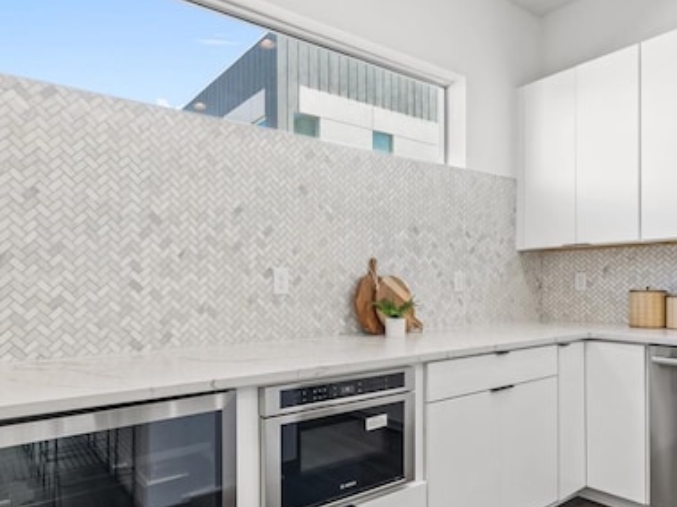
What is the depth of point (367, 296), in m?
2.545
